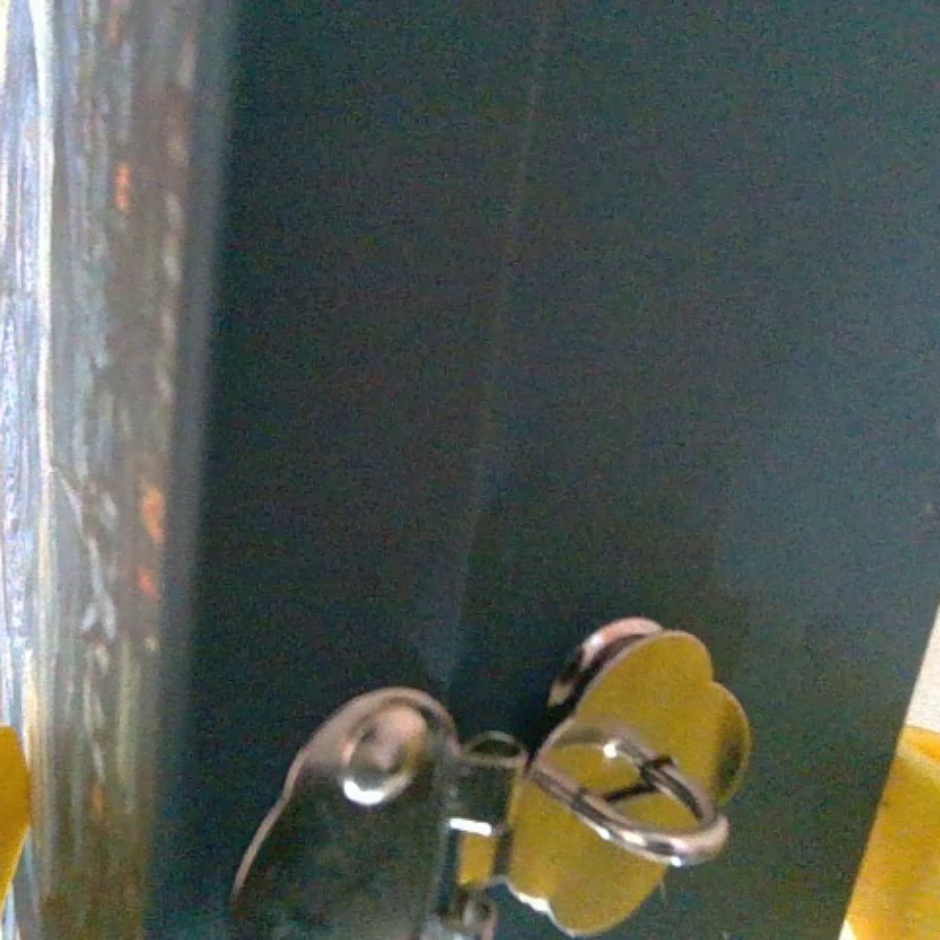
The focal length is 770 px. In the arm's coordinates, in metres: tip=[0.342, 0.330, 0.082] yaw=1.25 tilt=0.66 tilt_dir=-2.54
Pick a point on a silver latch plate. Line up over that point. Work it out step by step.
Silver latch plate: pixel (376, 801)
Going straight down, the gripper lands at: (598, 626)
Error right in the picture ≈ 0.016 m (as if seen from straight overhead; perspective puts the point's pixel left of the landing spot)
Error up in the picture ≈ 0.014 m (as if seen from straight overhead; perspective puts the point's pixel below the landing spot)
Picture right, in the arm's axes = (cos(yaw), sin(yaw)) = (cos(1.25), sin(1.25)) = (0.315, 0.949)
Picture up, in the arm's axes = (-sin(yaw), cos(yaw)) = (-0.949, 0.315)
Move = error right × picture right + error up × picture up = 0.016 × (0.315, 0.949) + 0.014 × (-0.949, 0.315) = (-0.008, 0.020) m
New position = tip + move = (0.342, 0.330) + (-0.008, 0.020) = (0.334, 0.350) m
Length of the move = √((-0.008)² + 0.020²) = 0.022 m
Already lined up (within 0.02 m)? 0.022 ≥ 0.02, so no
